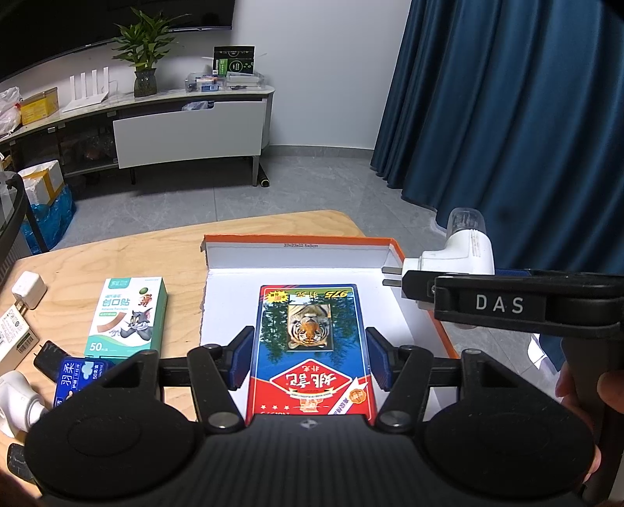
### Measure how far the wooden table located at (117, 257) and the green bandage box located at (126, 315) are from each other. In meters, please.
0.139

### Measure how far the open orange-edged box located at (351, 274) and the blue packet located at (79, 376) are from each other. In meters, please.
0.316

### Measure how far the vaporizer located at (452, 257) and the spot at pixel (388, 130) are from each other. In meters, please.
1.512

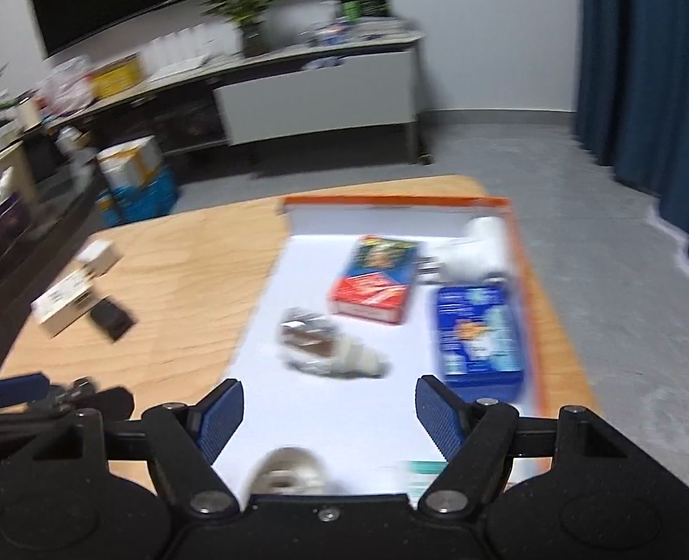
### Measure how far the spot at pixel (590, 196) and the blue box located at (481, 337) are from each other. In meters, please.
1.159

### Measure how far the spot at pixel (597, 32) and the spot at pixel (23, 383) are from each other. In meters, please.
1.709

### Measure how far the spot at pixel (432, 134) and the spot at pixel (468, 390) are from each other. In meters, please.
1.493

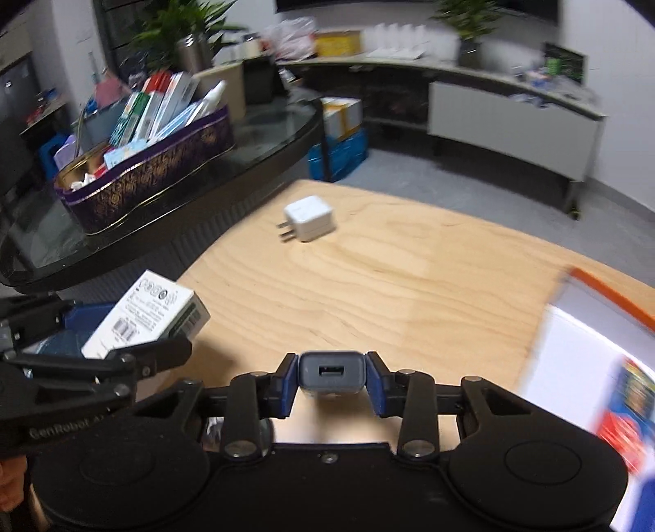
### Measure how far the white cube plug adapter located at (309, 218) and the spot at pixel (298, 493) are from each other. In meters, please.
0.273

### Measure how far the round pale wooden table located at (410, 279) and the small dark grey USB charger located at (332, 373) are from each other. In meters, please.
0.169

### Measure how far the spot at pixel (258, 310) and the spot at pixel (469, 204) are from each other. In meters, please.
0.956

